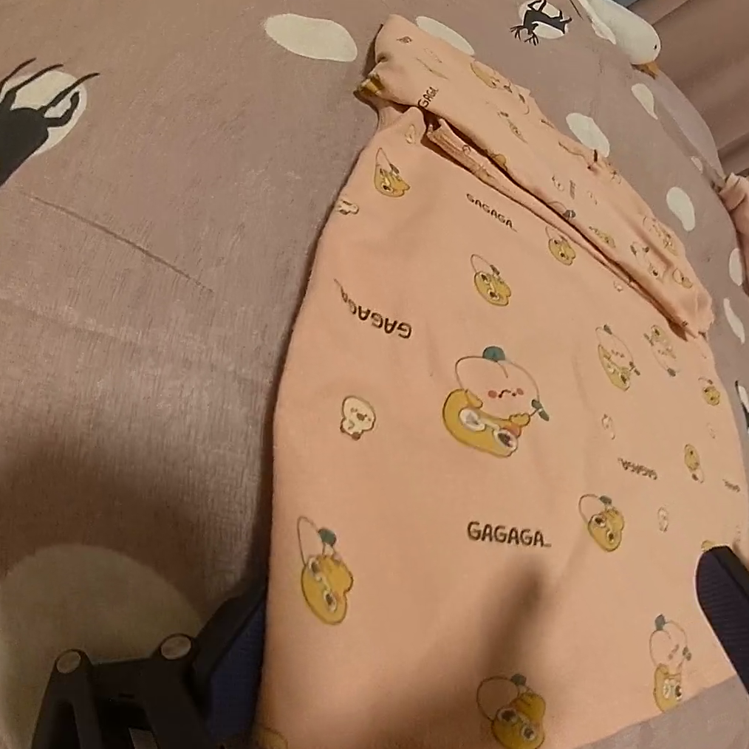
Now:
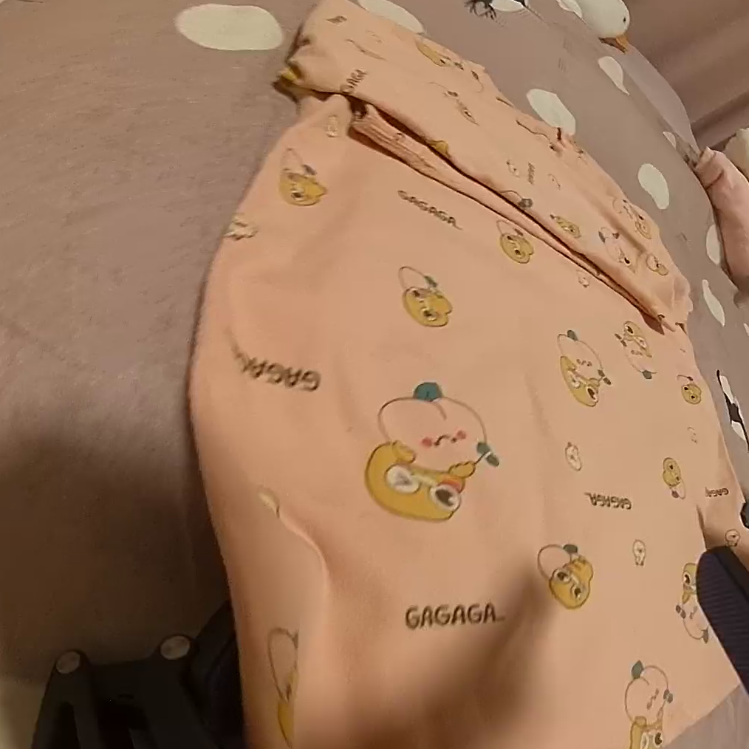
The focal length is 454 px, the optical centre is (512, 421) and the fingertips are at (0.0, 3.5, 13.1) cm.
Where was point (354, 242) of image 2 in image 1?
[433, 230]
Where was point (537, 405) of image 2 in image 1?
[579, 380]
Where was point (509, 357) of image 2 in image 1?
[557, 338]
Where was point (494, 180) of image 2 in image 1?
[543, 192]
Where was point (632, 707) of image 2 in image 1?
[656, 653]
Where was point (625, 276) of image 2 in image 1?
[653, 285]
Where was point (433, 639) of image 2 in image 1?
[491, 551]
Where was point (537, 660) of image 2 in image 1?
[577, 589]
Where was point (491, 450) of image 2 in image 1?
[543, 407]
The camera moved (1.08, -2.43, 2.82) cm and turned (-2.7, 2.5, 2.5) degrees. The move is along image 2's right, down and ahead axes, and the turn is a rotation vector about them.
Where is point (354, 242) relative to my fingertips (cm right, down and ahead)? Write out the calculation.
In image 1: (433, 230)
Lens distortion: too large to triangulate
Estimated depth ~ 14.4 cm
Right of the camera ~ -5.6 cm
Down from the camera ~ -6.3 cm
Offset = (right, down, depth) - fingertips = (-5.6, -6.3, 14.4) - (0.0, 3.5, 13.1) = (-5.6, -9.8, 1.3) cm
Would the fingertips close on that exact spot? no
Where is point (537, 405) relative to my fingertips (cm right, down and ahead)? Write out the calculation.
In image 1: (579, 380)
Lens distortion: small
Corrected for the turn = (579, 380) rotated by (2.7, -2.5, -2.5) degrees = (557, 356)
Shift in y = 356 - 405 = -49 px
Pixels from centre = 356 - 421 = -65 px
Depth = (focal length * move down - pixels from centre * move ahead) / shift = (454 * (-2.43) - (-65) * 2.82) / (-49) = (-1103.22 - (-183.3)) / (-49) = -919.92 / (-49) = 18.8 cm
Right of the camera = (x - centre x) * depth / focal length = (537 - 512) * 18.8 / 454 = 1.0 cm
Down from the camera = (y - centre y) * depth / focal length = (405 - 421) * 18.8 / 454 = -0.7 cm
Offset = (right, down, depth) - fingertips = (1.0, -0.7, 18.8) - (0.0, 3.5, 13.1) = (1.0, -4.2, 5.7) cm
Would the fingertips close on that exact spot? no
